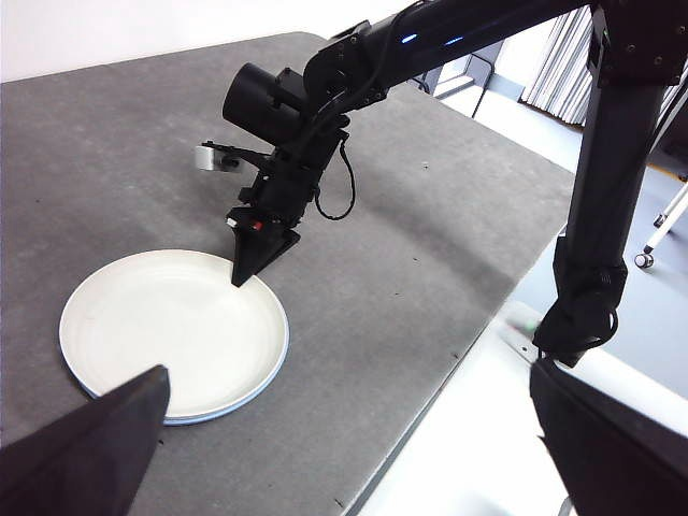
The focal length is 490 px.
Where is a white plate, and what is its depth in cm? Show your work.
Pixel: (161, 316)
Endpoints: (71, 294), (278, 372)
Size in the image = √((278 − 71)² + (372 − 294)²) = 221 px
Real size ≈ 21.0 cm
Distance from the camera = focal length × real size ÷ size in the image = 490 × 21.0 ÷ 221 = 46.6 cm
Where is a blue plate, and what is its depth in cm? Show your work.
Pixel: (220, 411)
Endpoints: (71, 295), (278, 373)
Size in the image = √((278 − 71)² + (373 − 295)²) = 221 px
Real size ≈ 21.0 cm
Distance from the camera = focal length × real size ÷ size in the image = 490 × 21.0 ÷ 221 = 46.6 cm
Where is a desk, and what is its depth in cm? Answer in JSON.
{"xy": [431, 215], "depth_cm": 76.4}
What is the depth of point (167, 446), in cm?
41.3
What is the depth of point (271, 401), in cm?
46.5
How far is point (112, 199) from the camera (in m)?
0.62
